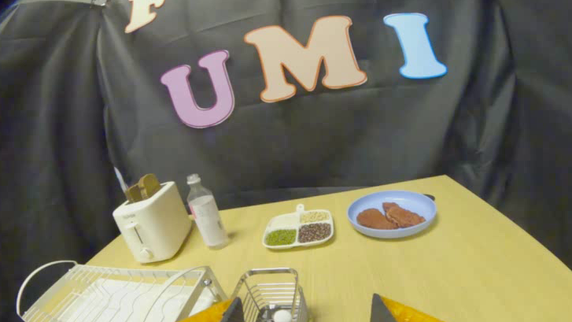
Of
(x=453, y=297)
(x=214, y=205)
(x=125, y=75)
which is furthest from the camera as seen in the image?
(x=125, y=75)

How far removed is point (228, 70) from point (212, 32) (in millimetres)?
215

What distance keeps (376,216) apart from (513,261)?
322 millimetres

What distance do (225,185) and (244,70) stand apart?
500mm

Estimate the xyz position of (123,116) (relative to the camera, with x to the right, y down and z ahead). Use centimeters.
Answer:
(-74.3, -26.5, 99.8)

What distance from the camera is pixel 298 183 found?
92.2cm

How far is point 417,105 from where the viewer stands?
771 mm

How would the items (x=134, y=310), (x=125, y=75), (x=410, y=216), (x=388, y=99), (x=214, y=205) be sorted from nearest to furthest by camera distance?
(x=134, y=310) → (x=410, y=216) → (x=214, y=205) → (x=388, y=99) → (x=125, y=75)

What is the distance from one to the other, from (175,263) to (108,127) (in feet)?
2.945

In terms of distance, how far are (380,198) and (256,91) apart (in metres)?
0.580

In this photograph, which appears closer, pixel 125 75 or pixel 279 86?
pixel 279 86

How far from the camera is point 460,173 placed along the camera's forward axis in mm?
772

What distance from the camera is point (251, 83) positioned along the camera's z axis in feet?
2.864

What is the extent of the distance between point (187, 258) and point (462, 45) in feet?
3.831

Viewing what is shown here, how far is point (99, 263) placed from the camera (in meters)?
0.614

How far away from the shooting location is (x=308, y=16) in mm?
789

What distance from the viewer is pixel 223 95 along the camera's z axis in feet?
2.951

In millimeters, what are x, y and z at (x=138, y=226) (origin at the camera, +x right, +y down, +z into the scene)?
(-350, 157, 514)

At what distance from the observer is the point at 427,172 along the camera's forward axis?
31.11 inches

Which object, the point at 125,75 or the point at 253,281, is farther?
the point at 125,75

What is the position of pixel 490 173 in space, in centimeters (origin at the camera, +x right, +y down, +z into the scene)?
(74.9, 1.6, 73.4)

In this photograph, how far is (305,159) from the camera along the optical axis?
896 mm

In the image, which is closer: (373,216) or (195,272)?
(195,272)
